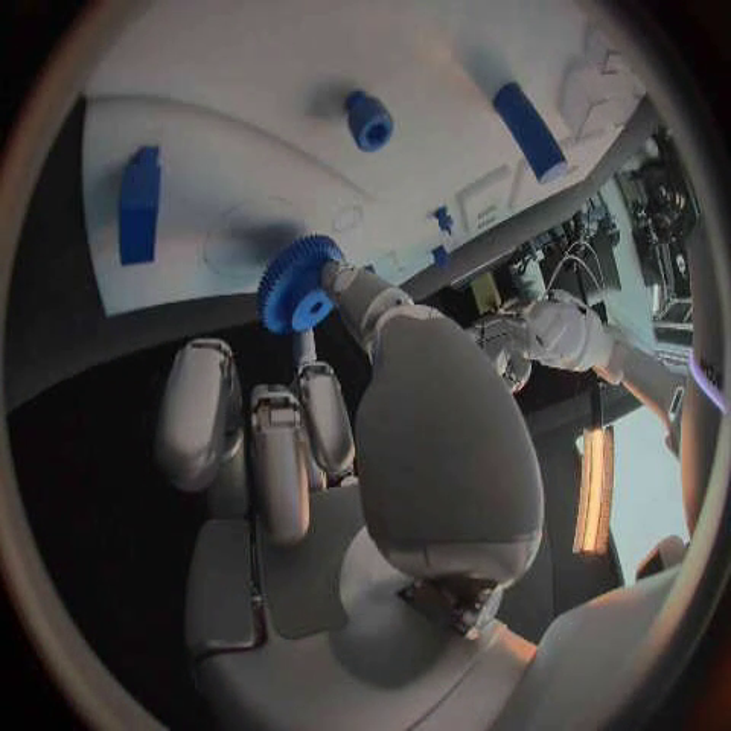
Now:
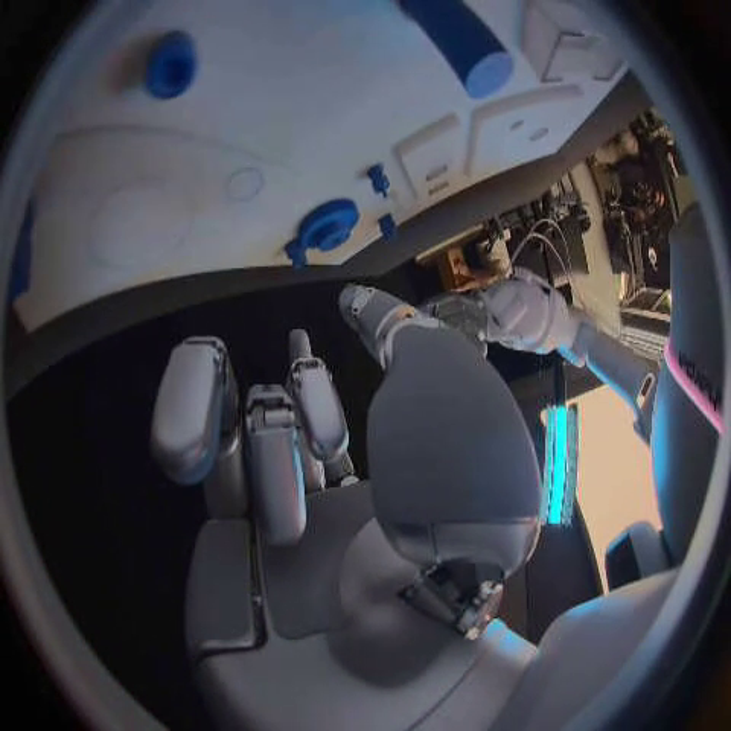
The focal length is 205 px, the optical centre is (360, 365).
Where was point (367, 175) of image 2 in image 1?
[434, 216]
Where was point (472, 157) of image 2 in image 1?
[516, 195]
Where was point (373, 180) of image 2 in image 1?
[439, 220]
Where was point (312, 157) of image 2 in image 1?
[400, 202]
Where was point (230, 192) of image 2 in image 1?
[335, 223]
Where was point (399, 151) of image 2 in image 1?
[461, 196]
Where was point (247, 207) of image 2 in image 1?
[342, 237]
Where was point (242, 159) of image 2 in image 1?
[353, 198]
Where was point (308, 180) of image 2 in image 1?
[392, 219]
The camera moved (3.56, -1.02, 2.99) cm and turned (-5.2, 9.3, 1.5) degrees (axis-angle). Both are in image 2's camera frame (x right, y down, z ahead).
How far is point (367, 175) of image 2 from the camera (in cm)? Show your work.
Same point in image 1: (434, 216)
Lens distortion: too large to triangulate
Estimated depth ≈ 14.2 cm
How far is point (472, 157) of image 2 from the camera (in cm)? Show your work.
Same point in image 1: (516, 195)
Lens distortion: too large to triangulate
Estimated depth ≈ 14.5 cm
